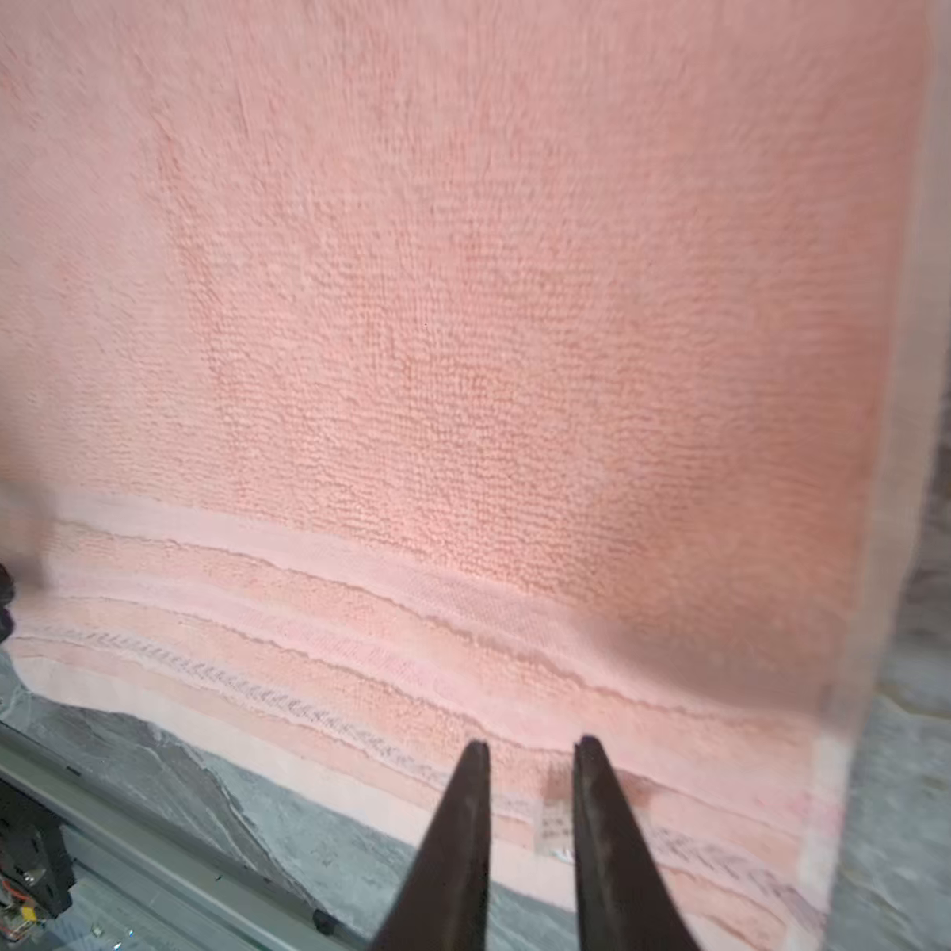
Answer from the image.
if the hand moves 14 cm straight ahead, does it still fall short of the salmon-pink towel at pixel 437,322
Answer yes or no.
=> no
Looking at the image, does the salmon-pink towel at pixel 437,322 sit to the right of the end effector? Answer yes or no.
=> no
